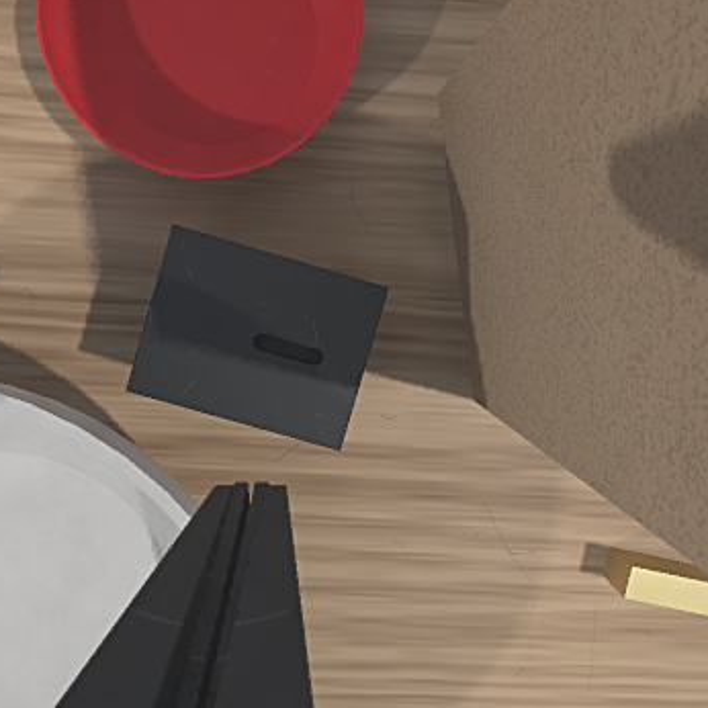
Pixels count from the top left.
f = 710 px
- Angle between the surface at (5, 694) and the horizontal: 0°
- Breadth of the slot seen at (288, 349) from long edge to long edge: 0.6 cm
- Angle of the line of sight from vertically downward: 8°
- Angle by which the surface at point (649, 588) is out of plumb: 90°
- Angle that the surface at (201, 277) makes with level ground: 0°
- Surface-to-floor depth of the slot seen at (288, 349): 0.7 cm
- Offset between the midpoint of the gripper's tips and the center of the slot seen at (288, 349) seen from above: 0.6 cm
